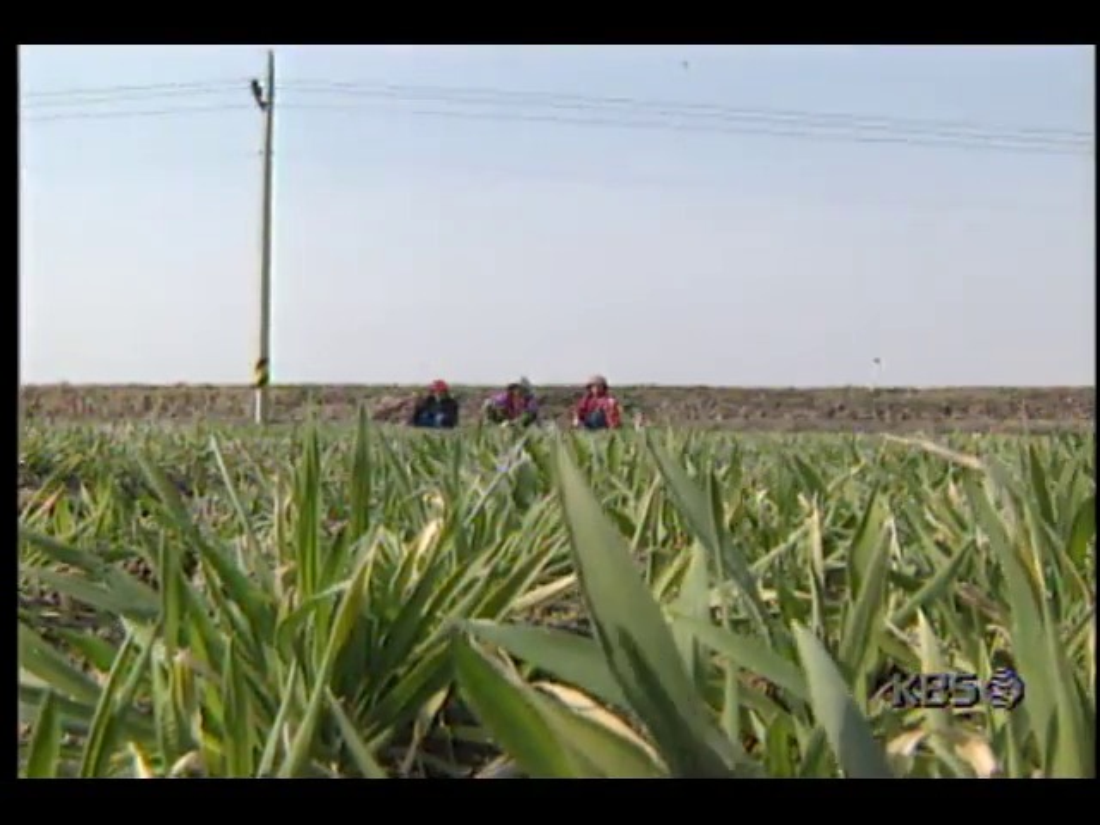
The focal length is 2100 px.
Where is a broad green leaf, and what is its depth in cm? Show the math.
Location: (640, 638)
Endpoints: (557, 446), (705, 776)
Apparent span = √((705 − 557)² + (776 − 446)²) = 362 px
True span ≈ 12.0 cm
Depth = focal length × true span / apparent span = 2100 × 12.0 / 362 = 69.6 cm
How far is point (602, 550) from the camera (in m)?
0.68
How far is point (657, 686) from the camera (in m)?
0.70
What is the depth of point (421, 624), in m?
0.94
